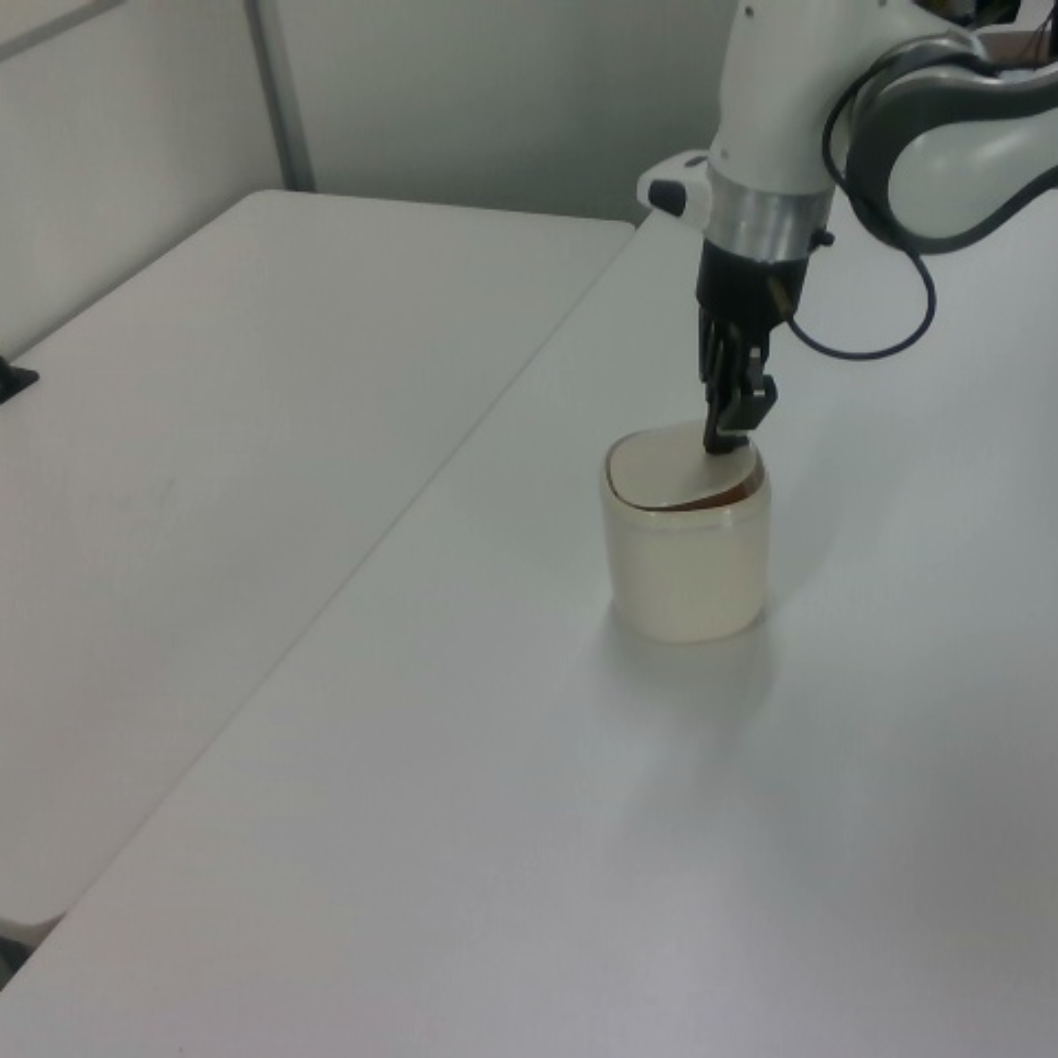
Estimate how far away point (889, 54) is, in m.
0.828
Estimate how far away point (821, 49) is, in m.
0.805
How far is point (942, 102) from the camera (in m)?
0.752
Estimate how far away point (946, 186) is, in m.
0.757
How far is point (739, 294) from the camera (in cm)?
91.7
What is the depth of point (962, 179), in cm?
75.5
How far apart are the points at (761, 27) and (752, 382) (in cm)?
23.9
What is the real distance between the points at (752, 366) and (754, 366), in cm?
0.2
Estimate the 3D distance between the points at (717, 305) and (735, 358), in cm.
4.5
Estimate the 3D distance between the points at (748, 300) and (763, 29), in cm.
18.2
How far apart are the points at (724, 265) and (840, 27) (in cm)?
17.4
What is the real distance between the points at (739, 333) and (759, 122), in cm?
15.9
